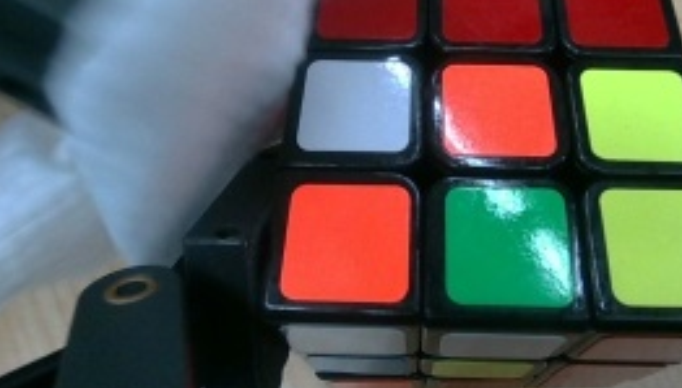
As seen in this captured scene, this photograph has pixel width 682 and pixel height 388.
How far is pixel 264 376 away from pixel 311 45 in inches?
1.64

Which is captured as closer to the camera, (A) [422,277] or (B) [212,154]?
(A) [422,277]

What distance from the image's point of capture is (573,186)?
6.1 centimetres

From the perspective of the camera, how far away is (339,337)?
0.206ft

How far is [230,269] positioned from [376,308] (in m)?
0.017

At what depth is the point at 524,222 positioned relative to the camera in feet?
0.191

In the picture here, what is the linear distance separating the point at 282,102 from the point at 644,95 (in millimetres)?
46

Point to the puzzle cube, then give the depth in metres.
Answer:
[493,144], 0.062 metres

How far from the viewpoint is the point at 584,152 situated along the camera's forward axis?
0.060 metres

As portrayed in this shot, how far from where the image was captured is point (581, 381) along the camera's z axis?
0.264 ft

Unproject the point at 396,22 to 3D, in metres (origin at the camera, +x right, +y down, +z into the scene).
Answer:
(0.007, -0.022, 0.071)

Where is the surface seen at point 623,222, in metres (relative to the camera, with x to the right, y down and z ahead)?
(0.030, 0.003, 0.057)

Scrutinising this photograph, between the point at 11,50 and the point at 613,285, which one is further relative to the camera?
the point at 11,50

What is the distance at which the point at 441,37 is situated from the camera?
0.069 meters

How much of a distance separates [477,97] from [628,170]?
19 mm

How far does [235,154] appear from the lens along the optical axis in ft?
0.261

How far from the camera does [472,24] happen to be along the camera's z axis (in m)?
0.070

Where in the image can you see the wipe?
(167, 89)
